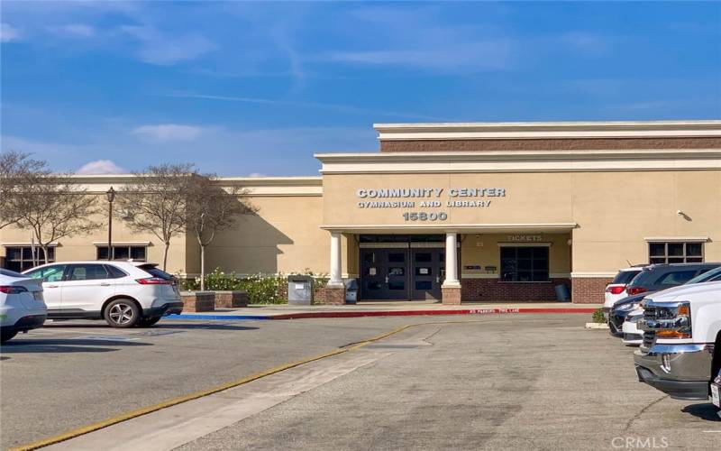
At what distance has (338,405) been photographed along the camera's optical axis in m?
10.5

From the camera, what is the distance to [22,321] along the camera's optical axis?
1550cm

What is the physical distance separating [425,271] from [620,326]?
25.4m

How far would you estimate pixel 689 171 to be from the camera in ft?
125

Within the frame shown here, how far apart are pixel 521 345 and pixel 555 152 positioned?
2173 cm

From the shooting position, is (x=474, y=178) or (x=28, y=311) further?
(x=474, y=178)

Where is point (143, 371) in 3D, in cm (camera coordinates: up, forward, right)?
(-217, 1348, -323)

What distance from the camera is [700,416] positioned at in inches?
359

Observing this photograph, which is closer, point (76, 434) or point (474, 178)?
point (76, 434)

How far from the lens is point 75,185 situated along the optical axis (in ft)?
137

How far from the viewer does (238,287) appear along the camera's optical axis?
41969 millimetres

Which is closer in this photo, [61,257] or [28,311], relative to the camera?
[28,311]

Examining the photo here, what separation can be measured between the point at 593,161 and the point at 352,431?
31657mm

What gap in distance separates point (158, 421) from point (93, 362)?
4971mm

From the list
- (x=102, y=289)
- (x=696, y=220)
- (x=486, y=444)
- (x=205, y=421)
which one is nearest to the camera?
(x=486, y=444)

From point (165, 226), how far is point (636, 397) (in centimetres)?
3112

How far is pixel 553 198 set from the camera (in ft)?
127

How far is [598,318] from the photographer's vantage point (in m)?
23.3

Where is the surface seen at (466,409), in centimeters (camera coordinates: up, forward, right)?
(-204, 1000, 117)

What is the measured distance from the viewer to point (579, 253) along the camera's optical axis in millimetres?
38312

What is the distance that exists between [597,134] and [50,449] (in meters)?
37.6

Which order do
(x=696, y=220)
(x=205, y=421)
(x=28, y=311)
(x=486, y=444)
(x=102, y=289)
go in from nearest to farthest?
(x=486, y=444)
(x=205, y=421)
(x=28, y=311)
(x=102, y=289)
(x=696, y=220)

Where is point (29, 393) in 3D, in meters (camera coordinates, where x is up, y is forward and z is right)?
(-2.05, 11.03, -4.03)
